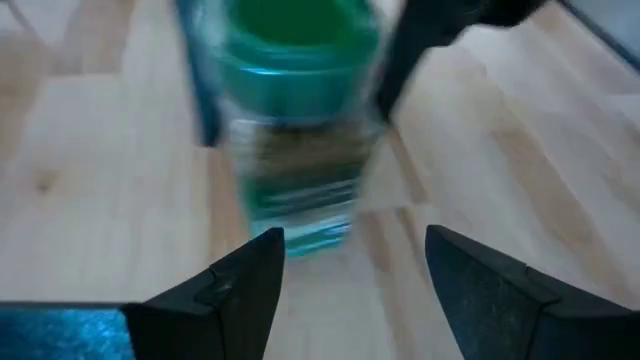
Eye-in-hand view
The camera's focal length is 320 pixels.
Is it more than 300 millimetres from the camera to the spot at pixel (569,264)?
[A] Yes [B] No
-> [B]
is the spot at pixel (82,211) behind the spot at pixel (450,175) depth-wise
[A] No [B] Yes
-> [A]
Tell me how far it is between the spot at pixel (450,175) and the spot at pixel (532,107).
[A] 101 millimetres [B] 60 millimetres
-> [A]
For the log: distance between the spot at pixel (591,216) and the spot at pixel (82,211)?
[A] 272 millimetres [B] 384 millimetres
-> [A]
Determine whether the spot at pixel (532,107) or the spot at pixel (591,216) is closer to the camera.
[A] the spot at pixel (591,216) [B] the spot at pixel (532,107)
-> [A]
